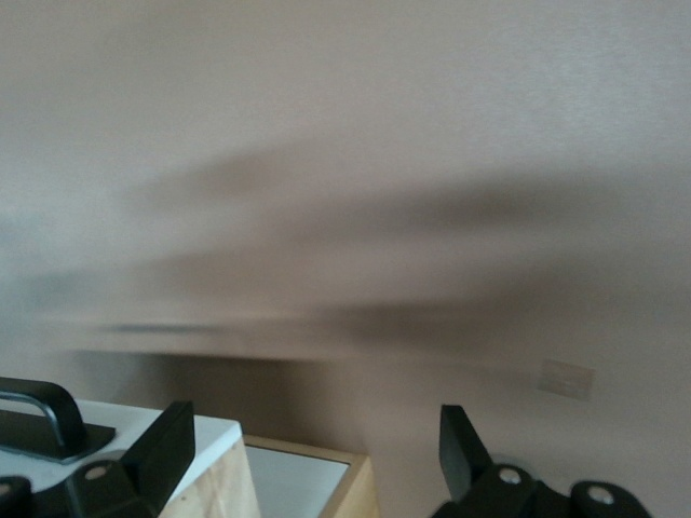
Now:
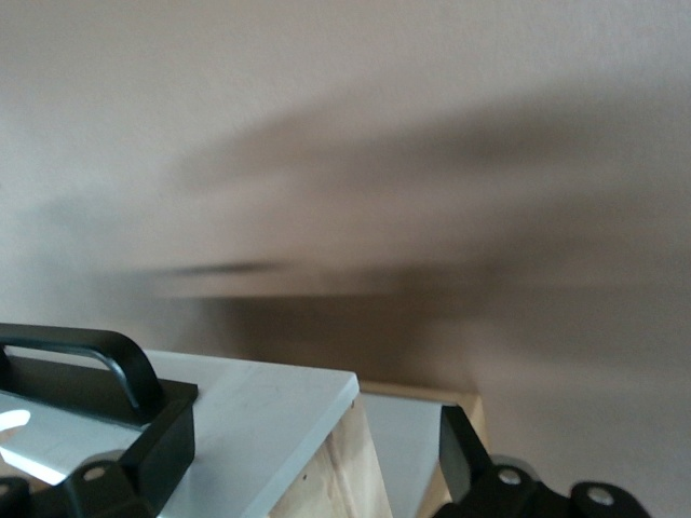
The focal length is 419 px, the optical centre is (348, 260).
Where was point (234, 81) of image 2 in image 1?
[188, 185]
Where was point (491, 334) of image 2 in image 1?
[377, 404]
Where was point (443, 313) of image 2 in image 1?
[341, 385]
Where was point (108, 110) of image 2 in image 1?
[79, 190]
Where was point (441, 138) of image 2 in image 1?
[339, 250]
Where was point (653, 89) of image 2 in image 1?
[476, 236]
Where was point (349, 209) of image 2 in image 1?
[271, 295]
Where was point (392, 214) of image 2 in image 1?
[303, 302]
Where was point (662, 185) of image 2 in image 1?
[487, 301]
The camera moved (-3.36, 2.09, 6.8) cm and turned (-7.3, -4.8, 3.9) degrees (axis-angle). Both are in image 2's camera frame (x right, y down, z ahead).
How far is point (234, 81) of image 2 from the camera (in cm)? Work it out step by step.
In image 1: (188, 185)
Lens distortion: small
Corrected for the turn = (188, 185) rotated by (7.3, 4.8, -3.9) degrees = (217, 141)
Parallax in y = 141 − 81 = 60 px
Pixels from centre = 141 − 260 = -119 px
Depth = (focal length × move down − pixels from centre × move ahead) / parallax = (419 × 2.09 − (-119) × 6.8) / 60 = (875.71 − (-809.2)) / 60 = 1684.91 / 60 = 28.1 cm
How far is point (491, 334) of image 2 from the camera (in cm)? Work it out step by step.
In image 1: (377, 404)
Lens distortion: small
Corrected for the turn = (377, 404) rotated by (7.3, 4.8, -3.9) degrees = (419, 344)
Parallax in x = 419 − 491 = -72 px
Pixels from centre = 419 − 348 = 71 px
Depth = (focal length × move right − pixels from centre × move ahead) / parallax = (419 × (-3.36) − 71 × 6.8) / (-72) = (-1407.84 − 482.8) / (-72) = -1890.64 / (-72) = 26.3 cm
